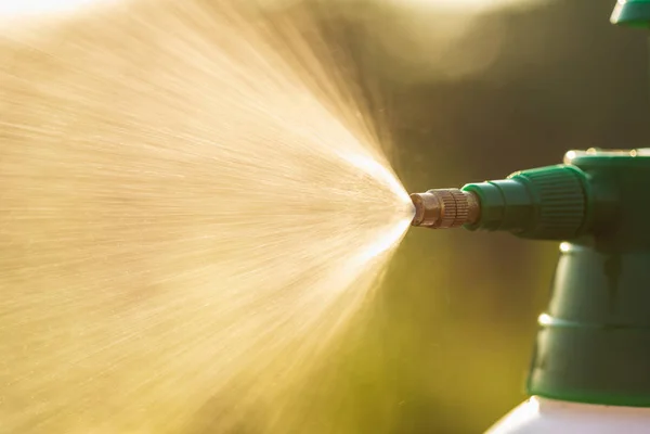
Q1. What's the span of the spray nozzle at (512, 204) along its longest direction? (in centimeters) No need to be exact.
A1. 5 centimeters

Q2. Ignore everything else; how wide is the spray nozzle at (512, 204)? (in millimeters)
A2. 17 millimeters

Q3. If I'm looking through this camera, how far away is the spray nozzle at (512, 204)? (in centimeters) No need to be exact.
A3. 56 centimeters

